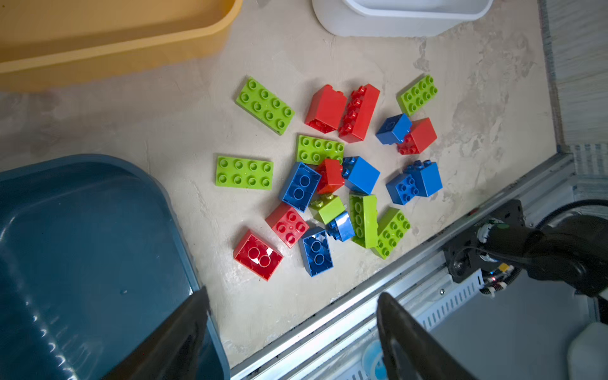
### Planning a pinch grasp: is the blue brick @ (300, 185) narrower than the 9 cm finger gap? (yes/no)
yes

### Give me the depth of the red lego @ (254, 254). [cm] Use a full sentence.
Relative to the camera, the red lego @ (254, 254) sits at a depth of 24.3 cm.

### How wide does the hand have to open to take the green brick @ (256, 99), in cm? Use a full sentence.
The estimated width of the green brick @ (256, 99) is 3.2 cm.

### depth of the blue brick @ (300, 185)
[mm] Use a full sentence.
The z-distance from the camera to the blue brick @ (300, 185) is 252 mm.

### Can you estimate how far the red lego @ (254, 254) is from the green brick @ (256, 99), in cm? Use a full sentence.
Taking depth into account, the green brick @ (256, 99) and the red lego @ (254, 254) are 16.5 cm apart.

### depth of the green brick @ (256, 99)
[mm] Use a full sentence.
The green brick @ (256, 99) sits 241 mm from the camera.

